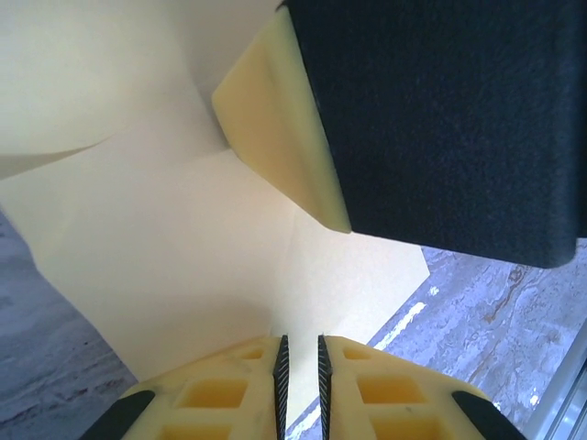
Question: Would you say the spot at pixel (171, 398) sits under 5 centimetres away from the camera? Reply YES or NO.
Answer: NO.

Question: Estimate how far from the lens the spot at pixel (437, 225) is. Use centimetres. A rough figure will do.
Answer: Roughly 6 centimetres.

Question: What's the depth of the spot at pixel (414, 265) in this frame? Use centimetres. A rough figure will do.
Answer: Roughly 13 centimetres.

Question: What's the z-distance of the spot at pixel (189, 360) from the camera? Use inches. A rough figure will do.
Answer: Roughly 3 inches.

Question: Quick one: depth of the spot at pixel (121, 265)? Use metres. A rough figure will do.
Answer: Roughly 0.08 metres.

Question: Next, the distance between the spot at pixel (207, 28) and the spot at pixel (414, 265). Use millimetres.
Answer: Roughly 101 millimetres.

